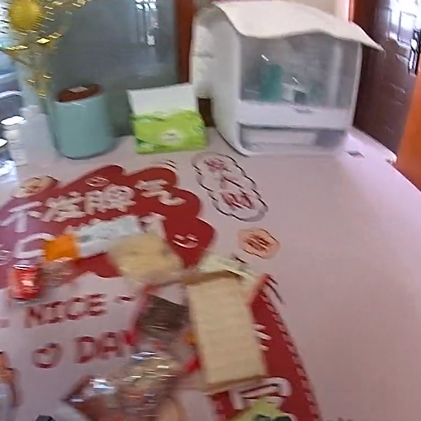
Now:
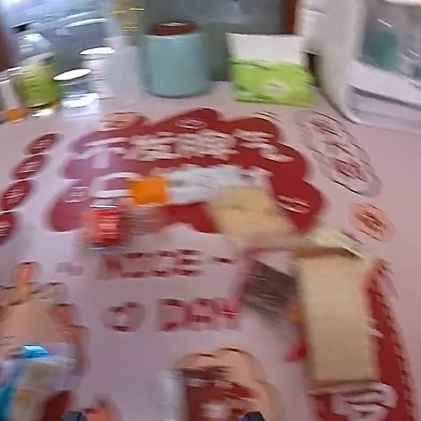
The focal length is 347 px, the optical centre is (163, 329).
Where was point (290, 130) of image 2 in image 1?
[184, 174]
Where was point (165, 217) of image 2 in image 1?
[75, 269]
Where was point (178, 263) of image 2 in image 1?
[87, 306]
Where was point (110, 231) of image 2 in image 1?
[31, 287]
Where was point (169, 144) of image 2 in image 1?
[79, 203]
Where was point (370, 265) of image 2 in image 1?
[256, 280]
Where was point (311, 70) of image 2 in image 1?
[203, 114]
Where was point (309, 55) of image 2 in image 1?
[201, 99]
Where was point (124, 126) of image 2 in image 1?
[39, 191]
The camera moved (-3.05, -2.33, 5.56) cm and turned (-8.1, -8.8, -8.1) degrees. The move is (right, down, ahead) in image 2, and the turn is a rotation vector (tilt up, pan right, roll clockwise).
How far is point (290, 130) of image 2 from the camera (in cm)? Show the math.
Match in image 1: (184, 174)
Lens distortion: too large to triangulate
Estimated depth ≈ 41.9 cm
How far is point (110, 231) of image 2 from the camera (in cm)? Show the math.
Match in image 1: (31, 287)
Lens distortion: too large to triangulate
Estimated depth ≈ 31.3 cm
